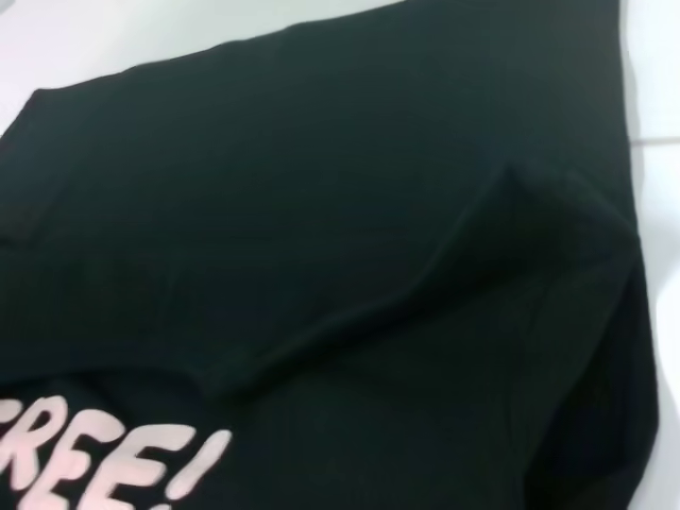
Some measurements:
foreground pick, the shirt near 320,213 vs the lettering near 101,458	the lettering
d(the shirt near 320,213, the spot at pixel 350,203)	18 millimetres
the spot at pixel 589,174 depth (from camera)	316 millimetres
